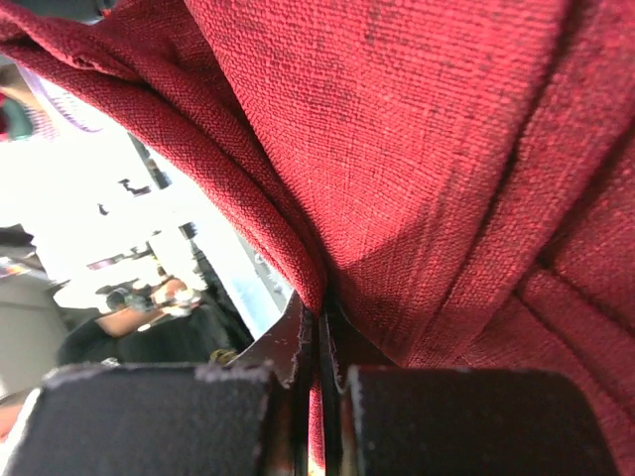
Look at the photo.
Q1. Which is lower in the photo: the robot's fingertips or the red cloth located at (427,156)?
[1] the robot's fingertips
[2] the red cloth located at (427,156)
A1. 1

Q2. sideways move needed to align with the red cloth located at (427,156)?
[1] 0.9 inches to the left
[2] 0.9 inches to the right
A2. 2

